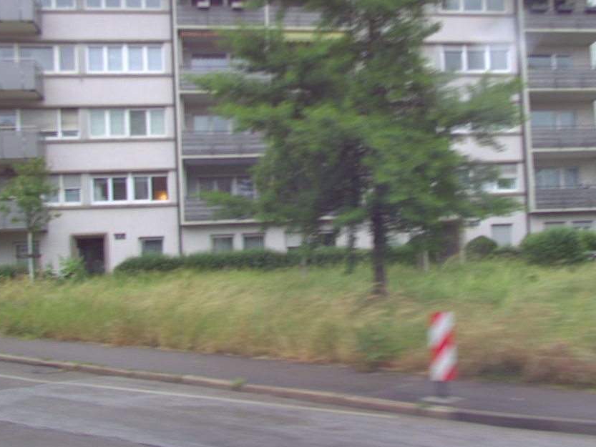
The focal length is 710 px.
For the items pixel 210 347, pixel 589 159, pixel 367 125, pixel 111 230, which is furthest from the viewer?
pixel 589 159

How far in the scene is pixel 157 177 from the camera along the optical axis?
1432 inches

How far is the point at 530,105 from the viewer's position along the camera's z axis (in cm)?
1385

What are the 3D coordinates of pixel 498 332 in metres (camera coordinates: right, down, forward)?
(2.60, 1.37, 9.07)

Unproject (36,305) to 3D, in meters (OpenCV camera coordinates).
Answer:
(-5.75, 1.75, 15.95)

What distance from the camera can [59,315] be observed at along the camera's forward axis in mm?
15110

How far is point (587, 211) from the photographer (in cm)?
3353

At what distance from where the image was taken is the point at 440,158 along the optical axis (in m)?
12.9

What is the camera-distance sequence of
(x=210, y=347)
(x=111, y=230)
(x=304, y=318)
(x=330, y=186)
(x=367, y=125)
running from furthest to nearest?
(x=111, y=230)
(x=330, y=186)
(x=367, y=125)
(x=304, y=318)
(x=210, y=347)

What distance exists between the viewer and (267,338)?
37.5 ft

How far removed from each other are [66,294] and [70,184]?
17.3 m

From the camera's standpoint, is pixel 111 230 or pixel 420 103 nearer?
pixel 420 103

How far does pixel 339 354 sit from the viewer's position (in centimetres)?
978

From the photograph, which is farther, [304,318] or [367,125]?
[367,125]

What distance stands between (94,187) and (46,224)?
254cm

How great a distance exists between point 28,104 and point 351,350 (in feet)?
84.9

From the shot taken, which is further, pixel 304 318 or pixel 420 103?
pixel 420 103

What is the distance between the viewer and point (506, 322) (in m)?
9.30

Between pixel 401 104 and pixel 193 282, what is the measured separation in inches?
220

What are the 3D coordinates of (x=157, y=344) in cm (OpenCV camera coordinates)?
(-214, 181, 1104)

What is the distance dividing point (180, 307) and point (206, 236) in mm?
18757

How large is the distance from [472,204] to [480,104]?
2.00 metres

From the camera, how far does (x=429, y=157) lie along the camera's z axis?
549 inches
